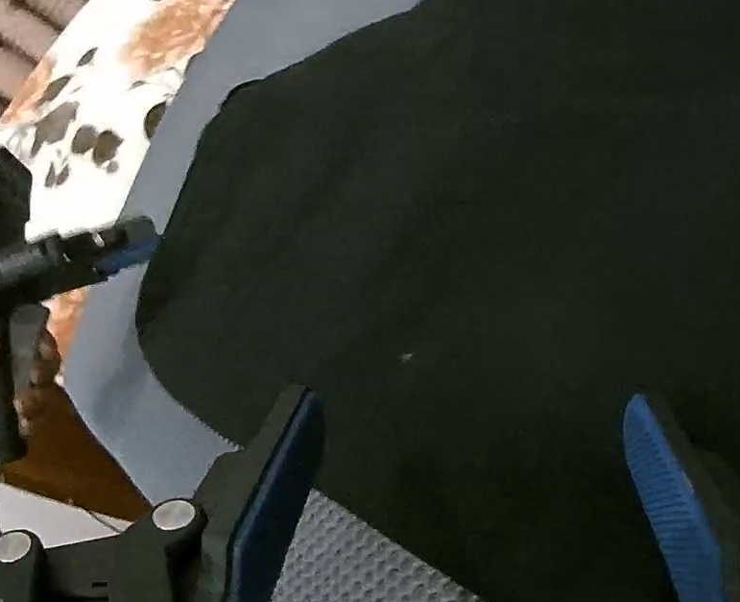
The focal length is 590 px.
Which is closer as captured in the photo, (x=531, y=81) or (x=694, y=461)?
(x=694, y=461)

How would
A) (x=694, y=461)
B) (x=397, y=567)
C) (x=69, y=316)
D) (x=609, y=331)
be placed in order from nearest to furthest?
1. (x=694, y=461)
2. (x=609, y=331)
3. (x=397, y=567)
4. (x=69, y=316)

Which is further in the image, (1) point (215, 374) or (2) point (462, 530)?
(1) point (215, 374)

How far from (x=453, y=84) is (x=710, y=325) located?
138 millimetres

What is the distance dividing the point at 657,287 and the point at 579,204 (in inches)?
1.42

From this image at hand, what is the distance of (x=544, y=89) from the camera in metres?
0.176

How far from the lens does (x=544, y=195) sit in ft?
0.539

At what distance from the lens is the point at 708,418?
110 millimetres

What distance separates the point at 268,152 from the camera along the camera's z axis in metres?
0.322

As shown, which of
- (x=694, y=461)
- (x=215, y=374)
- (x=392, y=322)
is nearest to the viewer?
(x=694, y=461)

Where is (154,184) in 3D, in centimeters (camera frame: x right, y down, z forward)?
(-23.0, -11.5, 58.3)

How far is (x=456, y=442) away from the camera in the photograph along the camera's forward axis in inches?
6.23

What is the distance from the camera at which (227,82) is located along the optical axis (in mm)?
534

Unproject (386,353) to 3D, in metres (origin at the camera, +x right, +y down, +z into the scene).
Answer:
(0.005, 0.017, 0.192)

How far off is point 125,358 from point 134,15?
61.2 centimetres

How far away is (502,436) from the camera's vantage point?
5.83 inches

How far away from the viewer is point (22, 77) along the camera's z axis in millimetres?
929

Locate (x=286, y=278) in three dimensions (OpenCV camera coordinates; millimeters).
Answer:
(-37, -9, 257)

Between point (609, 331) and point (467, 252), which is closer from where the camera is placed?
point (609, 331)

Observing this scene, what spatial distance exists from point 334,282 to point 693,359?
141 mm

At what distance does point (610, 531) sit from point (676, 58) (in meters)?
0.130

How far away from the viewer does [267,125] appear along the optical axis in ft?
1.110

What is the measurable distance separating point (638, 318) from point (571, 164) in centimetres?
5.3
